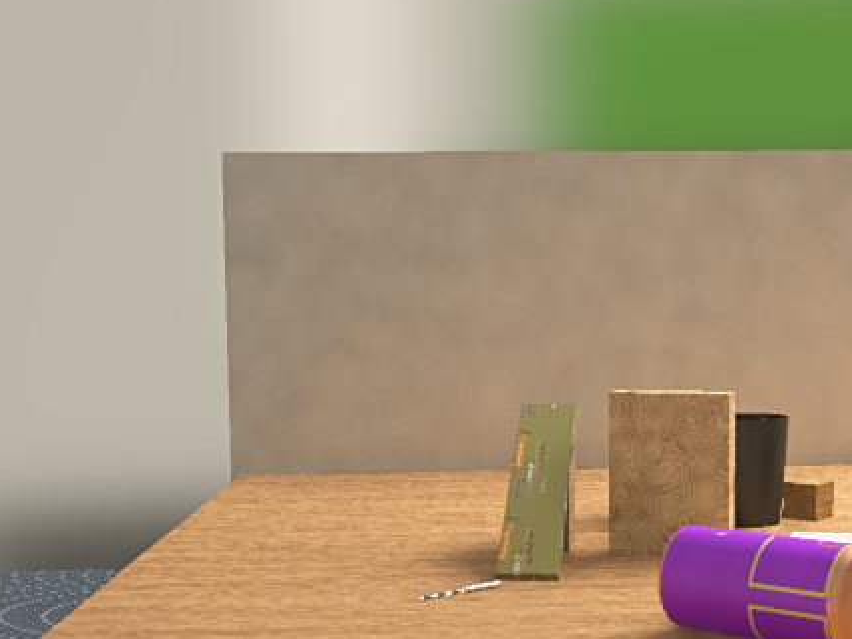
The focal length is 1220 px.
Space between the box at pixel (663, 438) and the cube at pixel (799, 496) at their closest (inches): 7.3 in
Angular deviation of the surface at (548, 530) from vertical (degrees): 55 degrees
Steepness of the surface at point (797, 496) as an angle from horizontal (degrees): 90 degrees
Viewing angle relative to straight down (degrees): 90 degrees
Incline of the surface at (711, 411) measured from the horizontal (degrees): 90 degrees
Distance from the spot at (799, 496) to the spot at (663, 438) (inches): 9.4 in
